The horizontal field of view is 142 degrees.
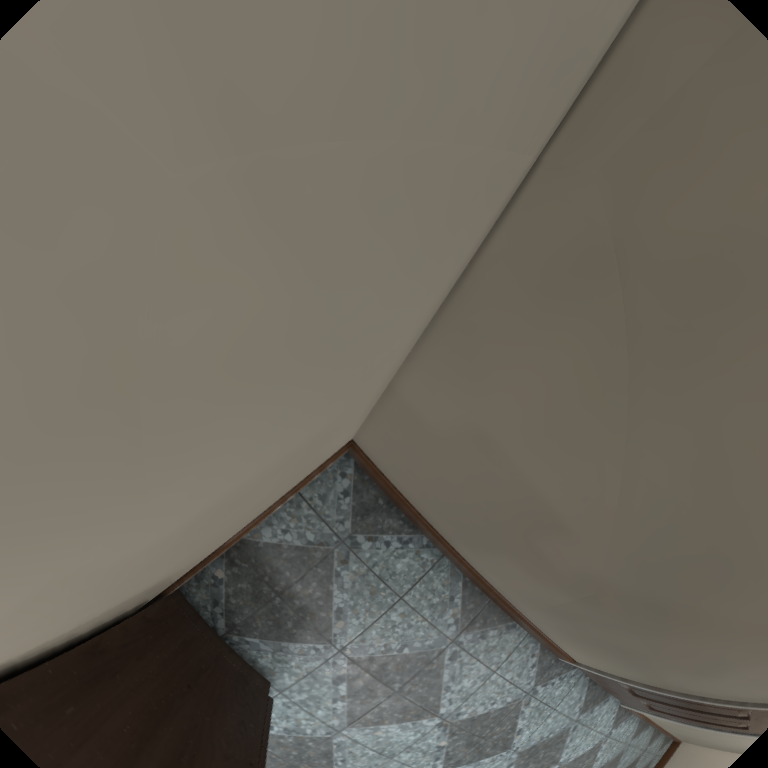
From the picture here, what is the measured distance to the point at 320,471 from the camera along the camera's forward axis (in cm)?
76.9

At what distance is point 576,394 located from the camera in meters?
0.216

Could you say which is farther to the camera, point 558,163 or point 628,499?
point 628,499

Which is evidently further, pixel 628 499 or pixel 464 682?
pixel 464 682

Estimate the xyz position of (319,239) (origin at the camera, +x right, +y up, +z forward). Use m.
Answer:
(-0.019, 0.043, 0.084)

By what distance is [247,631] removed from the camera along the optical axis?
619mm

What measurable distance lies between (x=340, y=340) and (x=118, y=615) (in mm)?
720

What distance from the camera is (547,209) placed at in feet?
0.496

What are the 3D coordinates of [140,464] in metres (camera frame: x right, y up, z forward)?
(-0.100, -0.033, 0.098)

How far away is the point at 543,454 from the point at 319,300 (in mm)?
276

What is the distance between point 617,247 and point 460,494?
461 millimetres

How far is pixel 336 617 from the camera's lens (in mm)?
699

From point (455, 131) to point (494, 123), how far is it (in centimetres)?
2.4

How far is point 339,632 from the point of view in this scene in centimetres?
68.1

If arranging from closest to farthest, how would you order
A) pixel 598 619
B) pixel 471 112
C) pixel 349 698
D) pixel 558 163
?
pixel 471 112
pixel 558 163
pixel 598 619
pixel 349 698

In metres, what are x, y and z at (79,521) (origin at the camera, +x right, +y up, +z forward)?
(-0.134, -0.061, 0.080)

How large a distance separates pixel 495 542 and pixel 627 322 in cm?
50.8

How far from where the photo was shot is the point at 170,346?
0.070 meters

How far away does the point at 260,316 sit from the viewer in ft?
0.308

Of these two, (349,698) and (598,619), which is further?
(349,698)

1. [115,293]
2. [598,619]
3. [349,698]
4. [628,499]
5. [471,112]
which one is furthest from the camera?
[349,698]

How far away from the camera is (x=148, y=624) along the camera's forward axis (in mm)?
385

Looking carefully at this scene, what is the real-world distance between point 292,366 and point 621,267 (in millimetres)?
194
